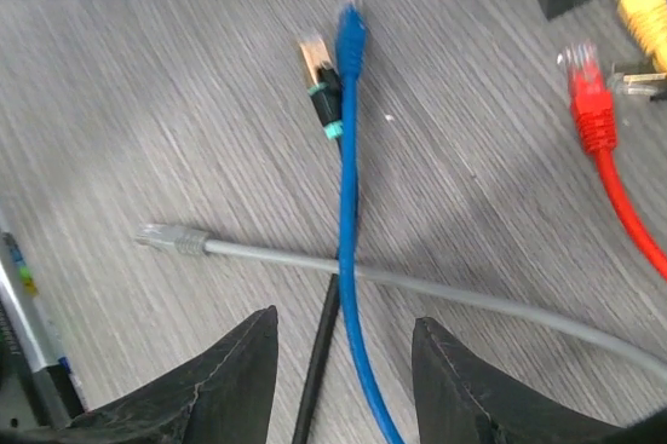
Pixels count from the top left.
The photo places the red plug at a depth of 20 cm.
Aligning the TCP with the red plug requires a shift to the right.
